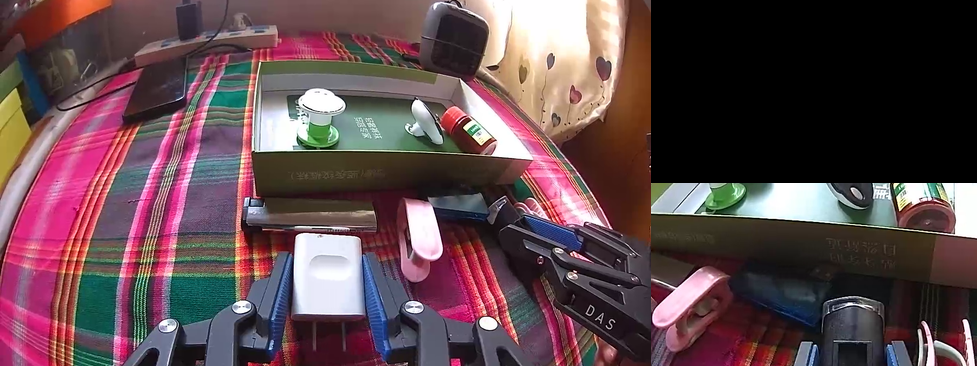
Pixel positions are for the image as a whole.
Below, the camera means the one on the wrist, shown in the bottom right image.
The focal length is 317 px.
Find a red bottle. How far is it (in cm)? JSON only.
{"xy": [923, 193], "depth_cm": 15.7}
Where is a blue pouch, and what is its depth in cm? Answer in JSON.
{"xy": [784, 295], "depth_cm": 14.8}
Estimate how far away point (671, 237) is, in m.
0.183
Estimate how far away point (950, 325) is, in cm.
14.2
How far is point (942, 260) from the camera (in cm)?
14.3
